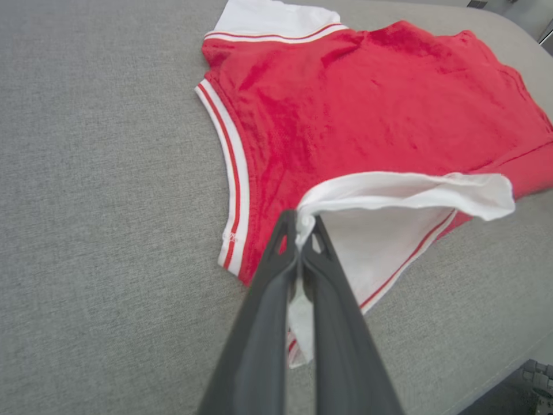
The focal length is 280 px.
Would you say point (499,278) or point (10,349) is farther from the camera? Return JSON. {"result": "point (499,278)"}
Is point (387,341) nearer the camera than point (420,90) is? Return JSON. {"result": true}
Tell me the distance from the viewpoint to point (425,80). In m, please. Return JSON. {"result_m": 0.313}
Estimate the distance between the camera and point (50,208). In m, please. Return JSON. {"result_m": 0.185}
What's the camera's distance to point (208,282), in m? Return JSON. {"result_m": 0.189}
